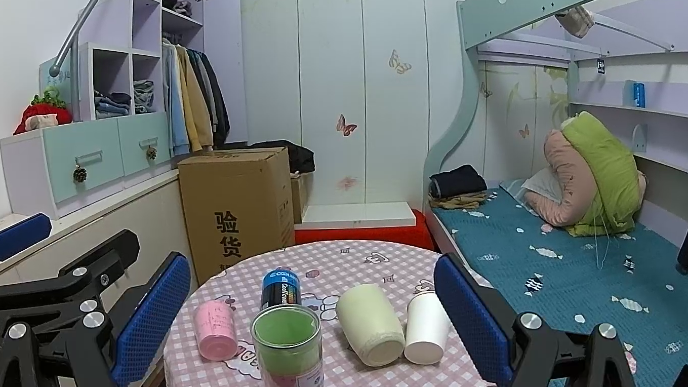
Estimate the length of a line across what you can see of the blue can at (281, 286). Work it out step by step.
Physical span ≈ 6.2 cm
Endpoints: (261, 289), (300, 285)
Span in the image = √((300 - 261)² + (289 - 285)²) = 39 px
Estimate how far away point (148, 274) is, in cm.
104.9
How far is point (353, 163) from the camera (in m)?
1.920
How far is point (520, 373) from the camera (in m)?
0.050
